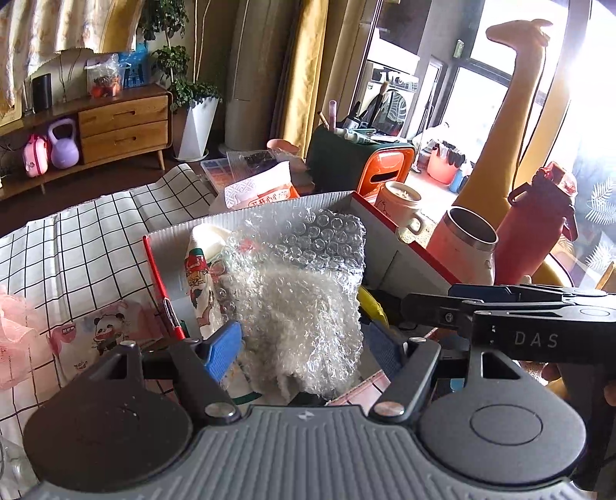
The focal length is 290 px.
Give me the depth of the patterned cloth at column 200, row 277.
Approximately 8.9 inches
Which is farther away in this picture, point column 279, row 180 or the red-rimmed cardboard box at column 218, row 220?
Point column 279, row 180
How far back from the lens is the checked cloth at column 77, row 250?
Approximately 13.4 inches
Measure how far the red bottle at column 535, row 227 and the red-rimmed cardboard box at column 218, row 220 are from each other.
Approximately 17.1 inches
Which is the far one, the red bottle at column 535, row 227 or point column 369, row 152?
Point column 369, row 152
